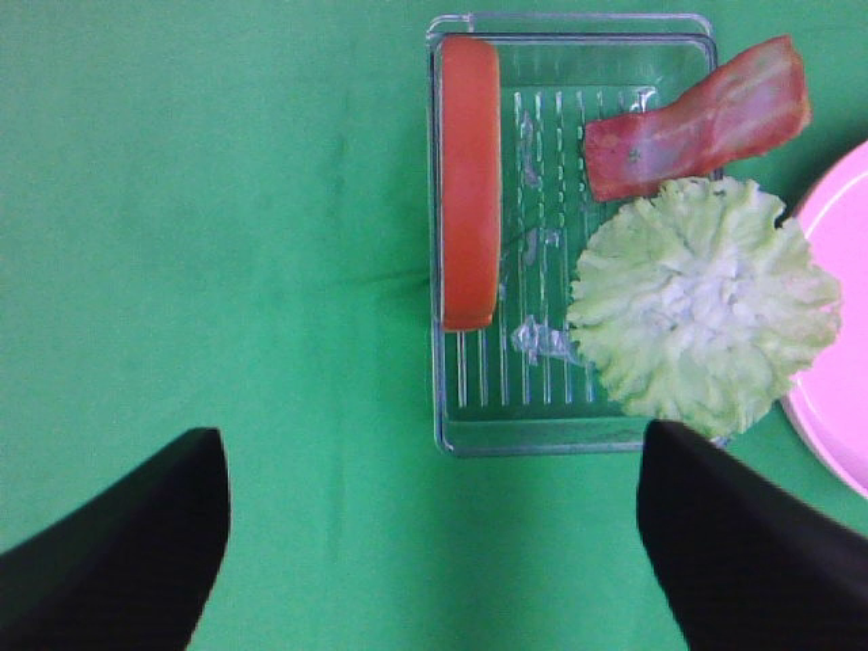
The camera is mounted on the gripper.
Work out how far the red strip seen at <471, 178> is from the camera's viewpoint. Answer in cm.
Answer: Estimated at 22.6 cm.
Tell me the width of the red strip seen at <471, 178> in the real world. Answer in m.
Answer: About 0.020 m, judging by the image.
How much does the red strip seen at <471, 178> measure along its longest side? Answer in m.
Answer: About 0.101 m.
